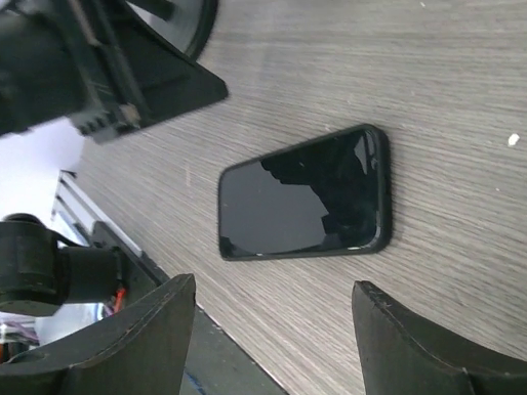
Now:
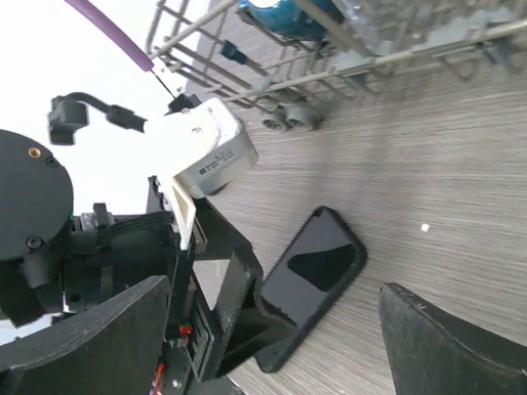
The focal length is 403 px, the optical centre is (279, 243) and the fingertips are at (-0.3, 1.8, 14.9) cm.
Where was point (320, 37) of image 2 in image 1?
out of view
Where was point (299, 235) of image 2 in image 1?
[306, 139]
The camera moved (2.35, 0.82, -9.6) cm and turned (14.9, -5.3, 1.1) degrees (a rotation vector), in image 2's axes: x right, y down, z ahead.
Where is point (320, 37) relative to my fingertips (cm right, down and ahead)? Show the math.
Same point in image 1: out of view, so can't triangulate
Depth ≈ 33.4 cm
Right of the camera ≈ 3.4 cm
Down from the camera ≈ -17.3 cm
From the fingertips = (right, down, depth) - fingertips = (3.4, -17.3, 33.4) - (-0.3, 1.8, 14.9) = (3.7, -19.1, 18.5) cm
If I closed now, would that point be between the fingertips? no
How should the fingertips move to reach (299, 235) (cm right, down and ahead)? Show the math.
Same point in image 1: (306, 139)
Lens distortion: small
Corrected for the turn = (306, 139) rotated by (-14.9, 5.3, -1.1) degrees = (342, 245)
Disparity in x = 342 - 299 = 43 px
Pixels from centre = 342 - 279 = 63 px
Depth = (focal length × move right - pixels from centre × move ahead) / disparity = (403 × 2.35 - 63 × (-9.6)) / 43 = (947.05 - (-604.8)) / 43 = 1551.85 / 43 = 36.1 cm
Right of the camera = (x - centre x) × depth / focal length = (299 - 279) × 36.1 / 403 = 1.8 cm
Down from the camera = (y - centre y) × depth / focal length = (235 - 243) × 36.1 / 403 = -0.7 cm
From the fingertips = (right, down, depth) - fingertips = (1.8, -0.7, 36.1) - (-0.3, 1.8, 14.9) = (2.1, -2.5, 21.2) cm
If I closed now, would that point be between the fingertips? no
